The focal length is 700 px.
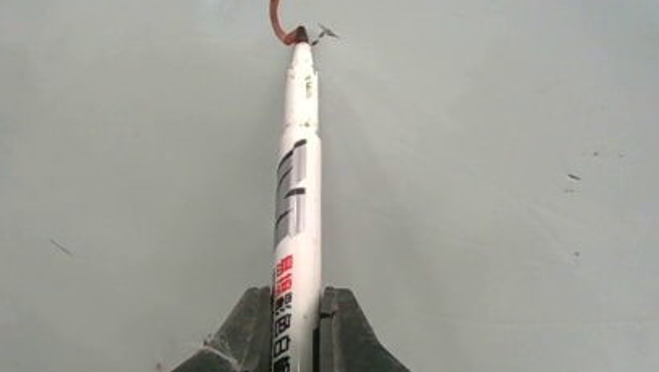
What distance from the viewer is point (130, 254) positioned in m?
0.243

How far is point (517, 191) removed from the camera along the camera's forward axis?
17.7 cm

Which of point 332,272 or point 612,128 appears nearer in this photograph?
point 612,128

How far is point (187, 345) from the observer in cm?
24.9

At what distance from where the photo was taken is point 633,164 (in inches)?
6.43

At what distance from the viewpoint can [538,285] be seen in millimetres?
186

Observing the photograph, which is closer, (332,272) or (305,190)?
(305,190)

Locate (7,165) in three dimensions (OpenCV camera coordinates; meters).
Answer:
(-0.115, -0.007, 0.251)

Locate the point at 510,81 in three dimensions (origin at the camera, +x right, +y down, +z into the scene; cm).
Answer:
(4.3, -2.5, 16.7)

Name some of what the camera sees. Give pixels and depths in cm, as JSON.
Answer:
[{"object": "white marker", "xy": [292, 183], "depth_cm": 15.3}]

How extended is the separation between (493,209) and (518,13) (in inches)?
1.97

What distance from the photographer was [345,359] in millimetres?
98

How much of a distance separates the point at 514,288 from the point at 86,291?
15.8cm

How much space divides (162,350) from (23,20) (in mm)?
121

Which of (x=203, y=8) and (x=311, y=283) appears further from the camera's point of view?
(x=203, y=8)

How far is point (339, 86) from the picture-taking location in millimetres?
186

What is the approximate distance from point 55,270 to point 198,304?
63mm

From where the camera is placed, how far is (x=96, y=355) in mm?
271
